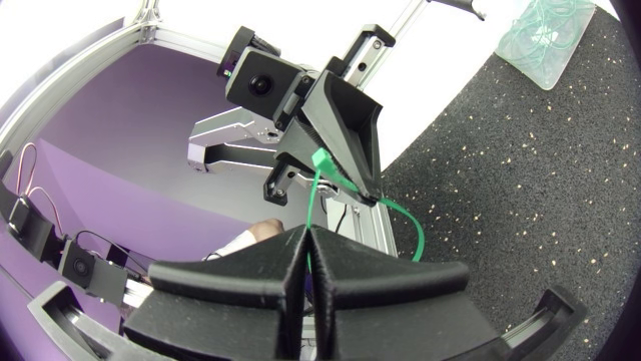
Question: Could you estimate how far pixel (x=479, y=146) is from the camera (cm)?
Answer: 27.1

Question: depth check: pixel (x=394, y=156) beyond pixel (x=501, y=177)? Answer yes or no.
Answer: yes

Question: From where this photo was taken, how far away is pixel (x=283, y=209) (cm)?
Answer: 158.5

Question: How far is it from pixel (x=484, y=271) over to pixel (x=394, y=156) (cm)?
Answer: 30.3

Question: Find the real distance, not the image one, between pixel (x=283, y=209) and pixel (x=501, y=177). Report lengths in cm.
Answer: 145.6

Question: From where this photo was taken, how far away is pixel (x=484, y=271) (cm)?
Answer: 20.5

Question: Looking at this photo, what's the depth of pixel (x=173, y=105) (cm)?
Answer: 144.3

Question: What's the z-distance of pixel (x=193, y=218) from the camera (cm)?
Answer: 136.7

